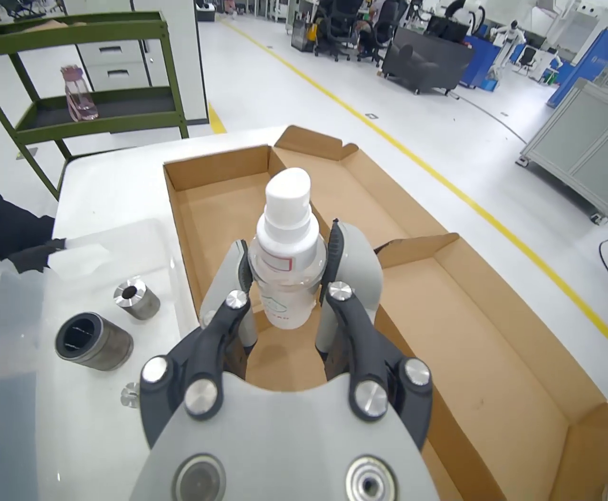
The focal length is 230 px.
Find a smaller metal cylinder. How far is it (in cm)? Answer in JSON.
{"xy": [134, 296], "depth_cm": 27.5}
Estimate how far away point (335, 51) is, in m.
3.30
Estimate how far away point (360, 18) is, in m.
3.07
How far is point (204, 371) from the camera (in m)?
0.06
